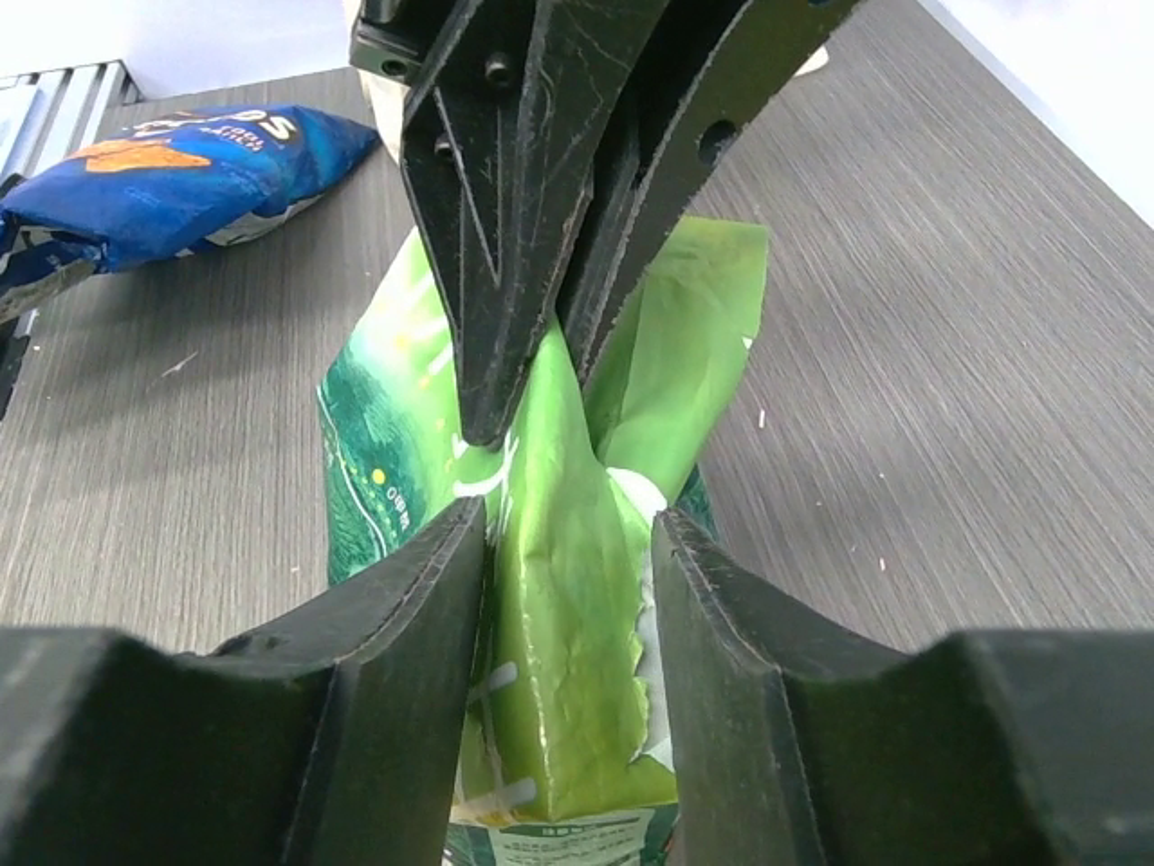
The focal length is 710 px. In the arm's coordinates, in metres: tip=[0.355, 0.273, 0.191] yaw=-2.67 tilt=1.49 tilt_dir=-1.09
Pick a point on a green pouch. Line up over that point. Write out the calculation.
Green pouch: at (567, 783)
Going straight down, the gripper lands at: (566, 517)
Gap right in the picture ≈ 0.001 m
Gap up in the picture ≈ -0.051 m
Picture right, in the arm's axes = (cos(yaw), sin(yaw)) = (cos(-2.67), sin(-2.67)) = (-0.891, -0.454)
Picture up, in the arm's axes = (-sin(yaw), cos(yaw)) = (0.454, -0.891)
Move = gap right × picture right + gap up × picture up = 0.001 × (-0.891, -0.454) + (-0.051) × (0.454, -0.891) = (-0.024, 0.045) m
Goal = tip + move = (0.355, 0.273) + (-0.024, 0.045) = (0.331, 0.318) m
Length of the move = √((-0.024)² + 0.045²) = 0.051 m
Lined up before moving (within 0.02 m)? 0.051 ≥ 0.02, so no
